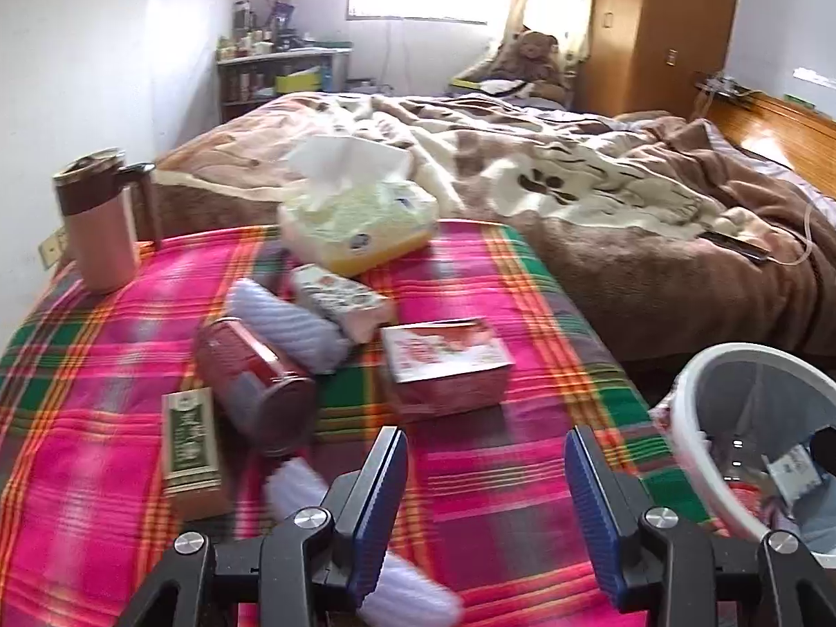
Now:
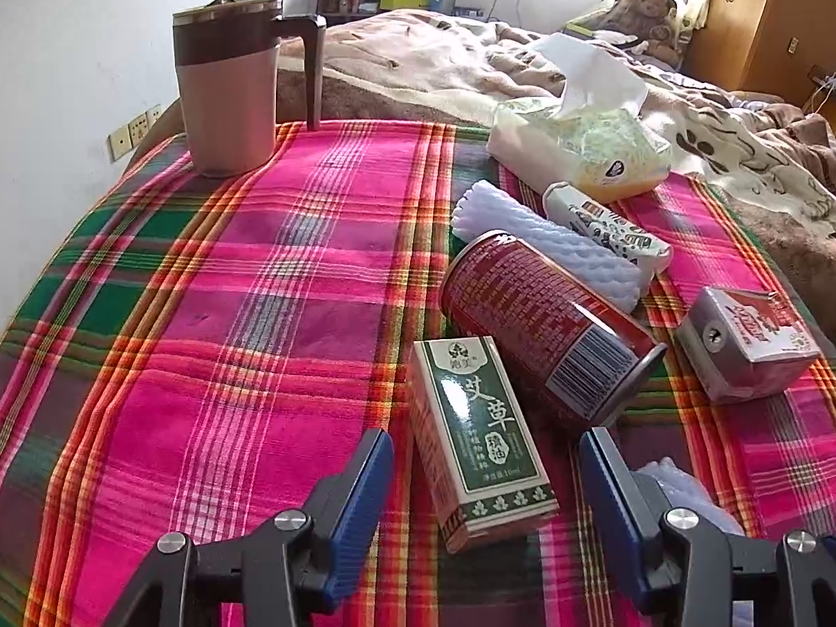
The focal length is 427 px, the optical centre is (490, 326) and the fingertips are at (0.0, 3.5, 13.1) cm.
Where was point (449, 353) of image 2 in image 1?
[181, 399]
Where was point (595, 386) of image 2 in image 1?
[244, 412]
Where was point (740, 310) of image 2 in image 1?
[414, 341]
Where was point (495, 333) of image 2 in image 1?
[213, 385]
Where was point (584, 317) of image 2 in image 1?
[243, 369]
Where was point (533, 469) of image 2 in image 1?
[208, 462]
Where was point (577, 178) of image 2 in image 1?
[327, 257]
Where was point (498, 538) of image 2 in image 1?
[199, 507]
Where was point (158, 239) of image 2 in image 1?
[61, 345]
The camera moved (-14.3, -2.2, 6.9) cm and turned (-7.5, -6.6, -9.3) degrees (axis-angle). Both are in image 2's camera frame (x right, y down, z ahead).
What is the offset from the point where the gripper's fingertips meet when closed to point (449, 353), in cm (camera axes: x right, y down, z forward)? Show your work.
In image 1: (181, 399)
Lens distortion: too large to triangulate
Depth by eye: about 14.9 cm
Right of the camera = (x - centre x) * depth / focal length = (449 - 490) * 14.9 / 427 = -1.4 cm
Down from the camera = (y - centre y) * depth / focal length = (353 - 326) * 14.9 / 427 = 0.9 cm
From the fingertips = (right, down, depth) - fingertips = (-1.4, 0.9, 14.9) - (0.0, 3.5, 13.1) = (-1.4, -2.6, 1.8) cm
Between the fingers? no
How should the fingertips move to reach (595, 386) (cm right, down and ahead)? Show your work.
In image 1: (244, 412)
Lens distortion: too large to triangulate
Depth by eye: about 13.9 cm
Right of the camera = (x - centre x) * depth / focal length = (595 - 490) * 13.9 / 427 = 3.4 cm
Down from the camera = (y - centre y) * depth / focal length = (386 - 326) * 13.9 / 427 = 2.0 cm
From the fingertips = (right, down, depth) - fingertips = (3.4, 2.0, 13.9) - (0.0, 3.5, 13.1) = (3.4, -1.5, 0.8) cm
Between the fingers? maybe
